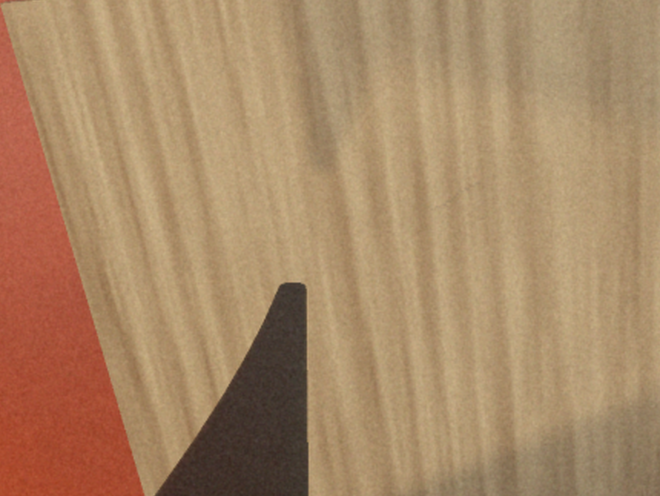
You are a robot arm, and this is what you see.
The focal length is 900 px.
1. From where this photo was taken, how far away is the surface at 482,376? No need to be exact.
0.18 meters
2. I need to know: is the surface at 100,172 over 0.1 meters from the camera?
yep
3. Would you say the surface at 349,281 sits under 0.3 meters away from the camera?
yep
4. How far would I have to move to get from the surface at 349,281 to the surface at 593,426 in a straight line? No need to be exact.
0.06 meters
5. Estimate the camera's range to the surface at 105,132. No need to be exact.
0.18 meters
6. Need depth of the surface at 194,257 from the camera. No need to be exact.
0.19 meters
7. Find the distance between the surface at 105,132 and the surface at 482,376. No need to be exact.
0.09 meters
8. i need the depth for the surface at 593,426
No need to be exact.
0.18 meters
